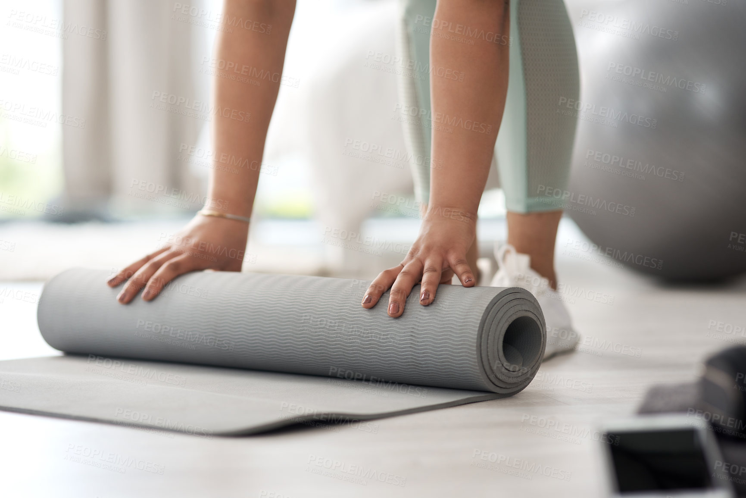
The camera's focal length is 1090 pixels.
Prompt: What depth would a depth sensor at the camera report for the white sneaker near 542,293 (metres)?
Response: 1.31 m

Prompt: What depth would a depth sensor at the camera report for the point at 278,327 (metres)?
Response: 1.14 m

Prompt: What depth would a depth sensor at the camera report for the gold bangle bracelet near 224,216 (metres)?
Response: 1.32 m

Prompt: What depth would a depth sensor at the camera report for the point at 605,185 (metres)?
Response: 1.91 m

